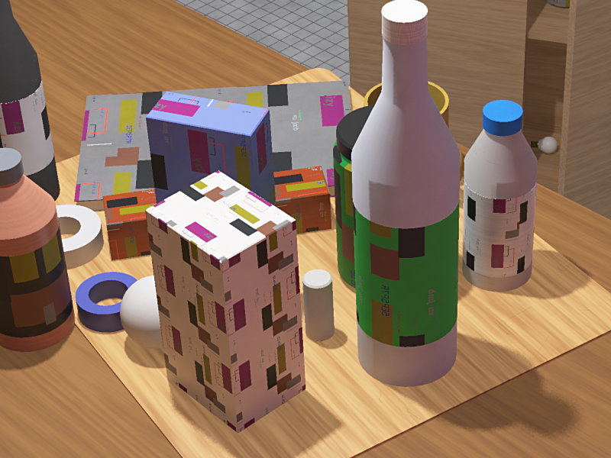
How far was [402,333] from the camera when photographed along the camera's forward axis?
1.172 metres

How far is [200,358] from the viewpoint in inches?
45.81

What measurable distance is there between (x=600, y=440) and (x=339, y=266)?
10.42 inches

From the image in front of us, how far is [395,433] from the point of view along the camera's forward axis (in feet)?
3.826

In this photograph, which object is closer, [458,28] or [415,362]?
[415,362]

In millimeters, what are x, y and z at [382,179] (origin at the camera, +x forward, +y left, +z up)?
(1094, -52, 34)

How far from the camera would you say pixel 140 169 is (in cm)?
142.2

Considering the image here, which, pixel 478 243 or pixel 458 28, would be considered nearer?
pixel 478 243

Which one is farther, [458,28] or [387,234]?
[458,28]

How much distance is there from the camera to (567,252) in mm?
1327

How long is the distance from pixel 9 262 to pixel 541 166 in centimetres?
159.4

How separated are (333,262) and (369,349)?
14.3 centimetres

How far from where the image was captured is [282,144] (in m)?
1.444

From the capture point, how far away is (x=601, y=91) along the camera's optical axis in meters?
2.238

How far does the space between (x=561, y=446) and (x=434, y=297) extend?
0.140 meters

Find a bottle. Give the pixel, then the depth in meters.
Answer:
[499,202], 1.233 meters

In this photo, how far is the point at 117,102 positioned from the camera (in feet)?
4.959

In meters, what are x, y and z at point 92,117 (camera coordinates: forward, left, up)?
(1.494, 0.198, 0.104)
